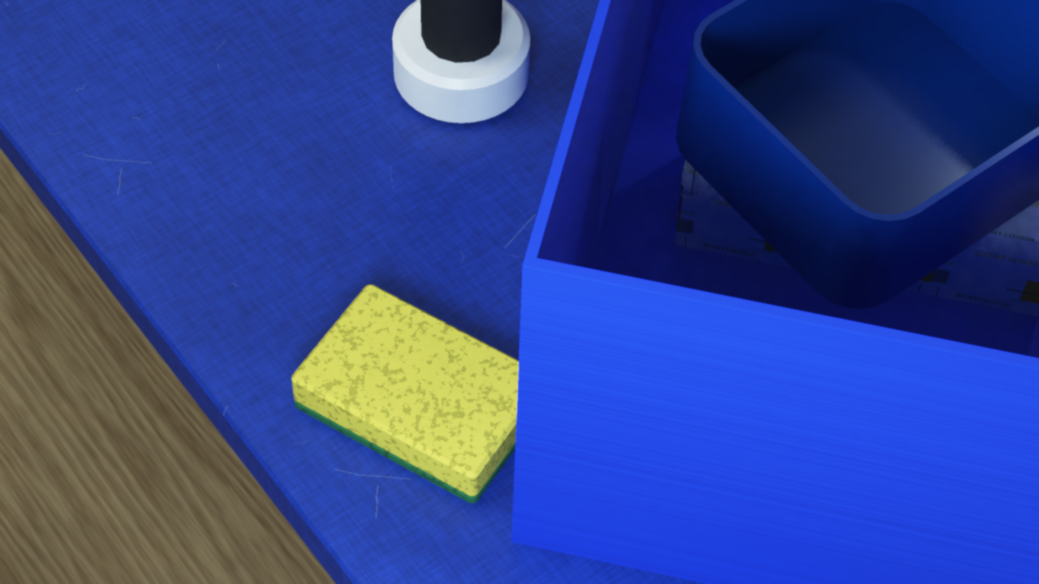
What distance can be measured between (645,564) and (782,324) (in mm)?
212

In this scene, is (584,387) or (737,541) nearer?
(584,387)

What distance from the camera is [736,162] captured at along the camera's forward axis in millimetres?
1004

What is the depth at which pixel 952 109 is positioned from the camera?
1067mm

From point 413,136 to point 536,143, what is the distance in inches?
2.63

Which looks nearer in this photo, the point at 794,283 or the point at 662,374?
the point at 662,374

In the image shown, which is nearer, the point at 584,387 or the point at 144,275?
the point at 584,387

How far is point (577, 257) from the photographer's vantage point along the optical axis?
3.307 ft

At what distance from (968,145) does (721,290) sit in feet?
0.478

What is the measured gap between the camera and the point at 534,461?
0.953m

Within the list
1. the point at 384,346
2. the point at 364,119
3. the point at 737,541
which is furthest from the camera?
the point at 364,119

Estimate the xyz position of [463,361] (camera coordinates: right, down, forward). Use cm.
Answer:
(-2.7, 3.4, 104.3)

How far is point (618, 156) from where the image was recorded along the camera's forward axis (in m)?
1.125

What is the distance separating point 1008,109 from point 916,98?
0.153ft

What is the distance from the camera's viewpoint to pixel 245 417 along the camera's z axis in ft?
3.454

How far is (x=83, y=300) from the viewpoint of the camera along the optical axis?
2.240 metres

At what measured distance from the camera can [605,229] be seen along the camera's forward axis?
1.123 meters

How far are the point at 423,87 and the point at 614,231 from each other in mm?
131

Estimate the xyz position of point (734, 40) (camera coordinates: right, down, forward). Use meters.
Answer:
(0.104, -0.121, 1.031)

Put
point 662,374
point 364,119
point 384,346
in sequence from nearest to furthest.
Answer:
point 662,374
point 384,346
point 364,119

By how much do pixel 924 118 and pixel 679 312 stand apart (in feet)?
0.920

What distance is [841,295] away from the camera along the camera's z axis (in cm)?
99.4

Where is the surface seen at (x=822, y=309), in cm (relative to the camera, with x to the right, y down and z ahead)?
(15.6, 0.9, 109.6)
